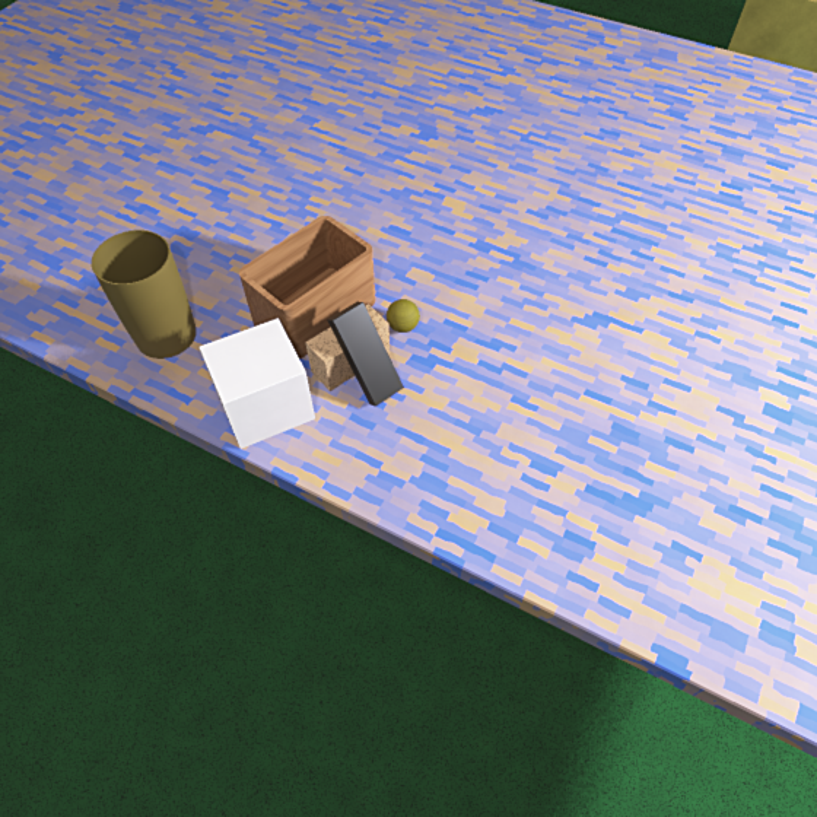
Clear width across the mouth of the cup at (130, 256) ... 3.0 in
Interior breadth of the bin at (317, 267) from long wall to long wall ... 2.9 in
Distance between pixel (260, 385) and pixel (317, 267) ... 9.4 in
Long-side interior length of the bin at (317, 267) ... 4.8 in
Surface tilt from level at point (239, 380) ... 0 deg
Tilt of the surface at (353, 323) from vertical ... 39 deg
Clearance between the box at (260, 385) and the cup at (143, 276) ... 3.0 in
